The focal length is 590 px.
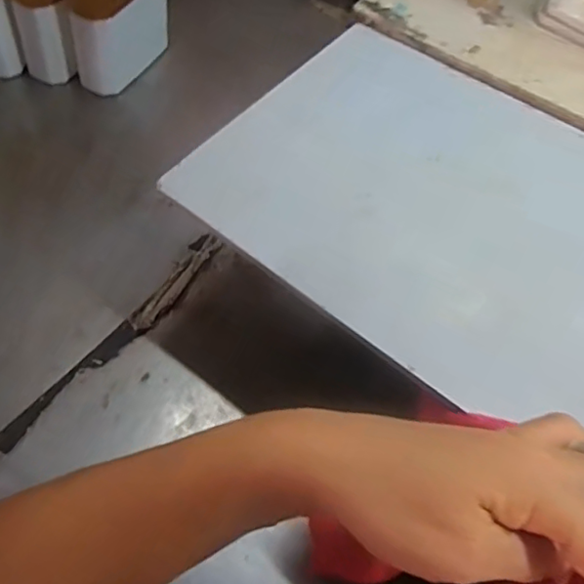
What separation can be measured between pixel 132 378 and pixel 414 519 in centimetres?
27.6

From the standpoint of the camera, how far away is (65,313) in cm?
45.0

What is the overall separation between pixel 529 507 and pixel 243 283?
30.7cm

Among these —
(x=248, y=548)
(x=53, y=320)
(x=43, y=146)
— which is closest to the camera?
(x=248, y=548)

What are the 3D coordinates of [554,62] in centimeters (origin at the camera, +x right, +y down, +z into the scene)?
(19.3, -17.4, 47.0)

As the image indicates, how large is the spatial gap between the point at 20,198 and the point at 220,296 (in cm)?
20.8

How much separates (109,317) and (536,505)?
0.334 metres

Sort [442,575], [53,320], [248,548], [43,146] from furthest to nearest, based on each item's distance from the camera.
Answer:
[43,146] → [53,320] → [248,548] → [442,575]

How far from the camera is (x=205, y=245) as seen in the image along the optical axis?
50.1 cm

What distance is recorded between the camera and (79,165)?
535 millimetres

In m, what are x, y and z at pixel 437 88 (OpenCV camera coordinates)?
(0.105, -0.153, 0.453)

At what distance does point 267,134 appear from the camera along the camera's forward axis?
416mm

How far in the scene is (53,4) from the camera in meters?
0.494

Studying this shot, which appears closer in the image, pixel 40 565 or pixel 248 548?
pixel 40 565

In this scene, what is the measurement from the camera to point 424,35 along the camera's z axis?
0.468 meters

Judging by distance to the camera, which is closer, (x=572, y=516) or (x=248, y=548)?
(x=572, y=516)

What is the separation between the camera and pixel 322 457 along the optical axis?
225 mm

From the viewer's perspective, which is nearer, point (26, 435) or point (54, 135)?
point (26, 435)

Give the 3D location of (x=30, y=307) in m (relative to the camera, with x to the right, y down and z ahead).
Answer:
(-0.210, 0.012, 0.447)

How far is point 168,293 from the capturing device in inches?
18.74

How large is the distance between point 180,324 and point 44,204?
176 millimetres

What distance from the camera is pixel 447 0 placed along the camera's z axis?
49.2 cm

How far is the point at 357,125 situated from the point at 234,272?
15.2 cm
